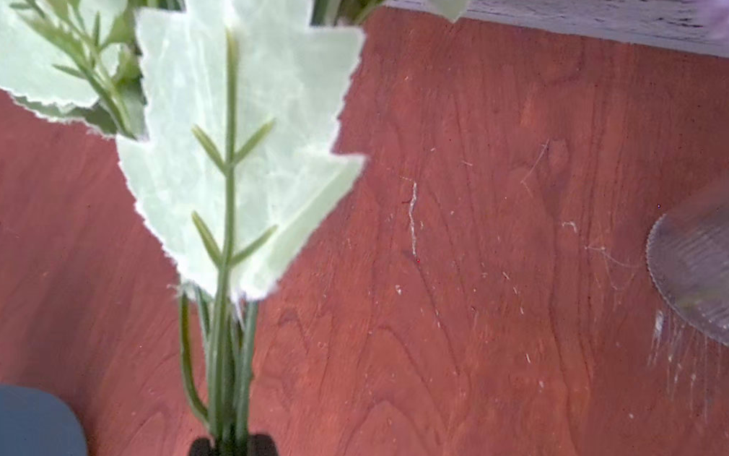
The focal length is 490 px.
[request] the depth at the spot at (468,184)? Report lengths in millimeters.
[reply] 375 mm from the camera.
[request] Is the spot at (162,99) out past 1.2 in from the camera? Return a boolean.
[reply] True
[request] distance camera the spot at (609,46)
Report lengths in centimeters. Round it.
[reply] The camera is 43 cm from the spot at (609,46).
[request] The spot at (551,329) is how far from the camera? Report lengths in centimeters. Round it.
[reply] 34 cm.
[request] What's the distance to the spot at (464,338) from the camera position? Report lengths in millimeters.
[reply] Roughly 332 mm from the viewpoint.
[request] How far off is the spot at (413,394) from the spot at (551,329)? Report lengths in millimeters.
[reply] It's about 92 mm.
